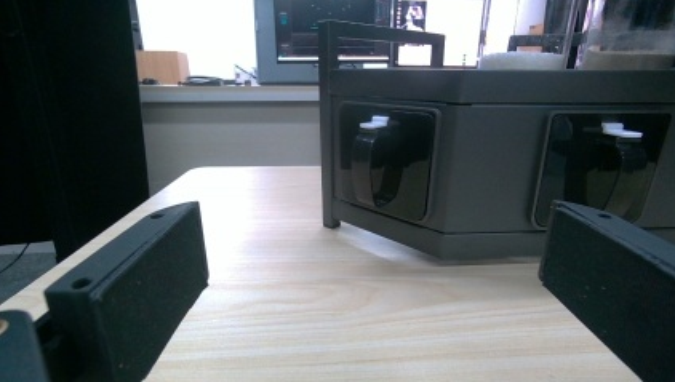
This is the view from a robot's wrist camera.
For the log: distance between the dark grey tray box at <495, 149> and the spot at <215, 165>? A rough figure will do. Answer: It comes to 1538 mm.
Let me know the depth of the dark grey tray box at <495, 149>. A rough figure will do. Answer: Roughly 211 mm.
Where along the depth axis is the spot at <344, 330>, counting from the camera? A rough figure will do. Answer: About 178 mm from the camera.
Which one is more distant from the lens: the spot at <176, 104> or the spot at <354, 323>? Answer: The spot at <176, 104> is farther.
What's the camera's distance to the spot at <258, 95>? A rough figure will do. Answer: Depth: 1514 mm.
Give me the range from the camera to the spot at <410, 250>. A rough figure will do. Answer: Close to 273 mm.
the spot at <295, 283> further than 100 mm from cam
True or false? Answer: True
